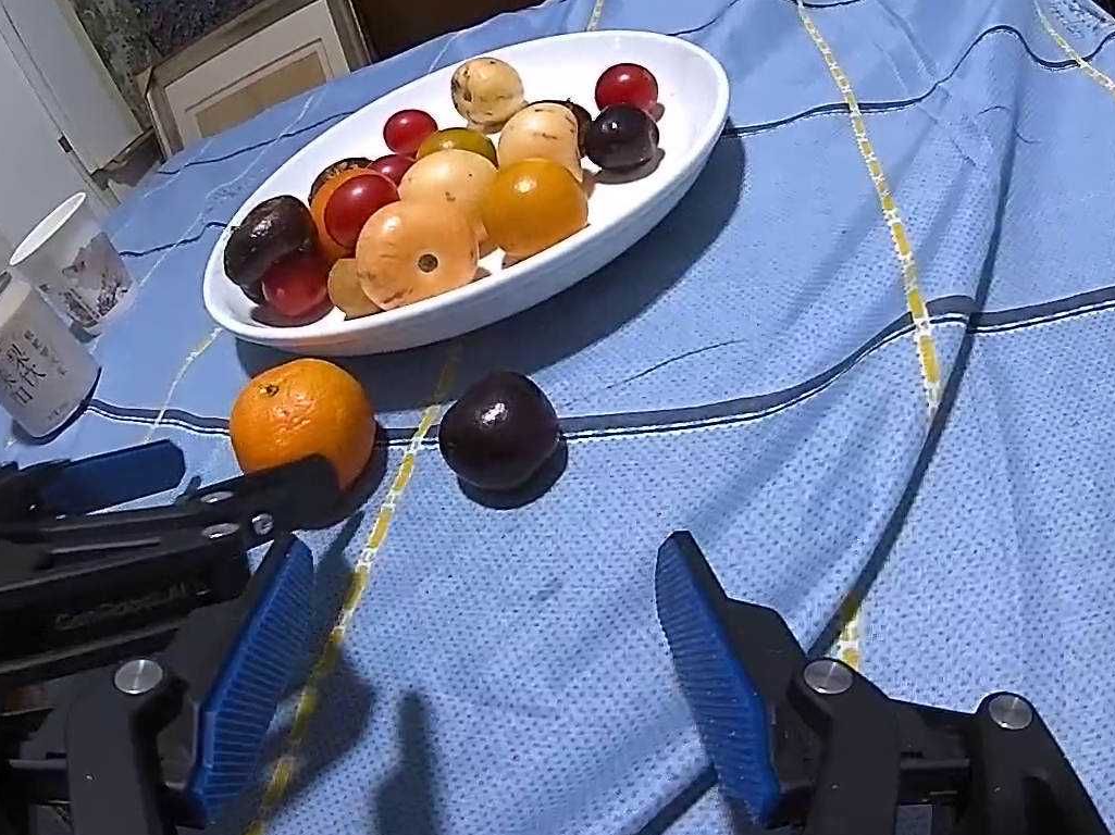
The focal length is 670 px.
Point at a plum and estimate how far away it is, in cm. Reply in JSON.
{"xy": [497, 428], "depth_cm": 17.3}
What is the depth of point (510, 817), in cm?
12.0
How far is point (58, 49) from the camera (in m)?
1.241
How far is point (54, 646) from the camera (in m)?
0.097
